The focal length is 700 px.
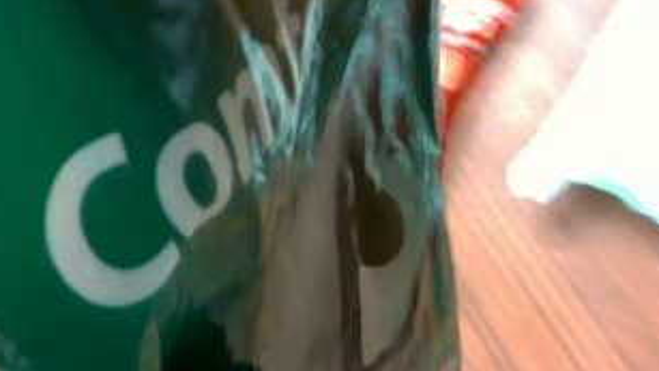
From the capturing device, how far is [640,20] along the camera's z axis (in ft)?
0.96

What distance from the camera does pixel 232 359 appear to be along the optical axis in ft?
0.27

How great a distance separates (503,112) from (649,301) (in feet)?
0.29

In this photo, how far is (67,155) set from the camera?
0.194ft

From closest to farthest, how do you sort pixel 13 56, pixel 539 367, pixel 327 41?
1. pixel 13 56
2. pixel 327 41
3. pixel 539 367

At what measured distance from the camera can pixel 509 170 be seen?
31.2 centimetres

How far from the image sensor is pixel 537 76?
31.4cm

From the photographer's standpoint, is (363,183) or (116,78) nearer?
(116,78)

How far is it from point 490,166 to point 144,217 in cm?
26.4

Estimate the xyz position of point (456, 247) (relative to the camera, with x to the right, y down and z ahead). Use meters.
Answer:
(0.051, 0.025, 0.317)

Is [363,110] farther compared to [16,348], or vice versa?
[363,110]

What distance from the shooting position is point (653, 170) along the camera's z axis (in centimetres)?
26.0

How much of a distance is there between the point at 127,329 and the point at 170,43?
29 millimetres

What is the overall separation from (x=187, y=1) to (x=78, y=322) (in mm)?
35

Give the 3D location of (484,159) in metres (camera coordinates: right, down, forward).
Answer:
(0.064, -0.012, 0.318)

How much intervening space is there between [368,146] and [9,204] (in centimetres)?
7.3

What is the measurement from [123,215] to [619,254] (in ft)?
0.85

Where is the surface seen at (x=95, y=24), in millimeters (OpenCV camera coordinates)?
(-22, -15, 61)

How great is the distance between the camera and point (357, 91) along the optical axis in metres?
0.12

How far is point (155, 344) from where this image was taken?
0.07 m

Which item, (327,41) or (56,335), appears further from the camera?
(327,41)

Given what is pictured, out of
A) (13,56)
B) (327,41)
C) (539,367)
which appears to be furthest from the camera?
(539,367)

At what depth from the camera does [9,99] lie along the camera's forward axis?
0.178ft
